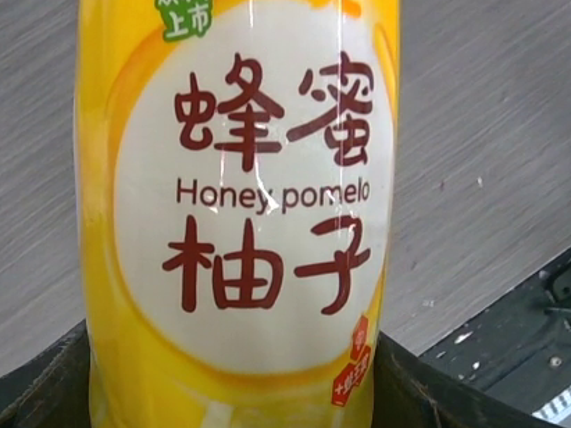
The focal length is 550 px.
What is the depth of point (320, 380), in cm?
8.9
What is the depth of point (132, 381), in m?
0.09
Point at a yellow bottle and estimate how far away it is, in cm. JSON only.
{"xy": [236, 95], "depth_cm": 7.6}
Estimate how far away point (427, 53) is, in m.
0.46
